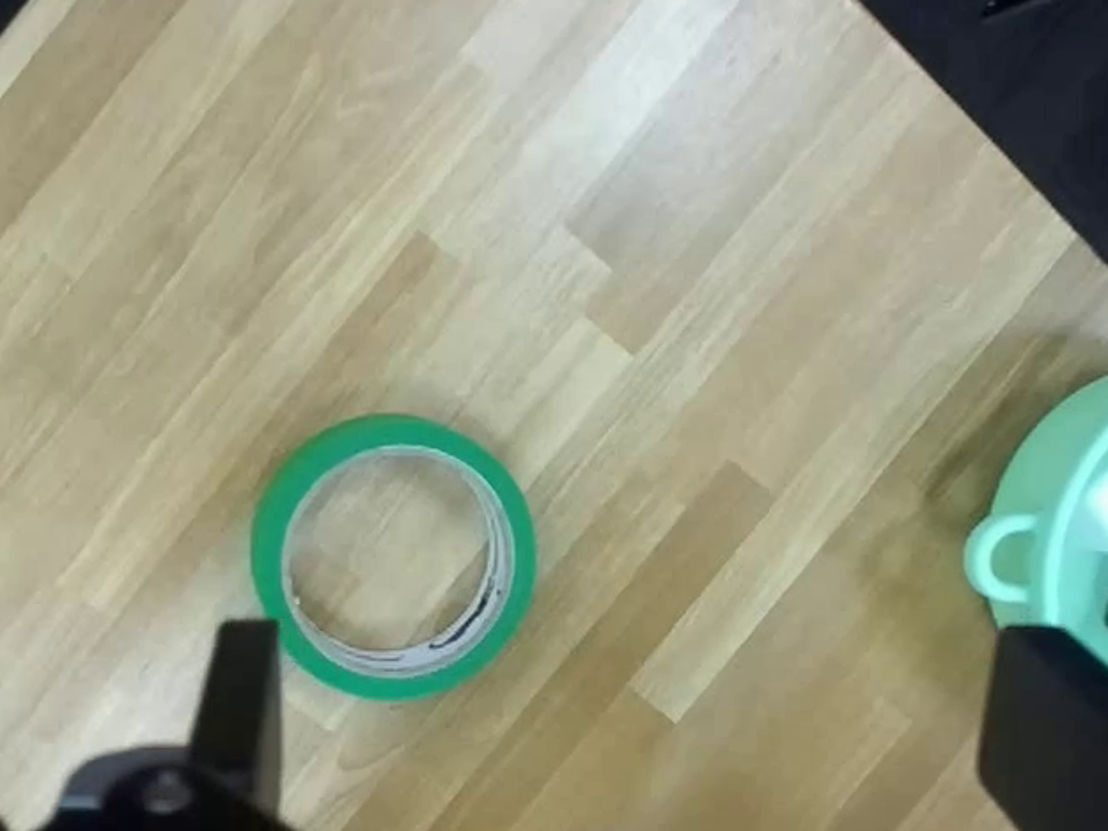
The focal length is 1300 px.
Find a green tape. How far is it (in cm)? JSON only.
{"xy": [387, 675], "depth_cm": 45.8}
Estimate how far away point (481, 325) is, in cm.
46.6
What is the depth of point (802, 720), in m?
0.518
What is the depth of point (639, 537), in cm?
49.2
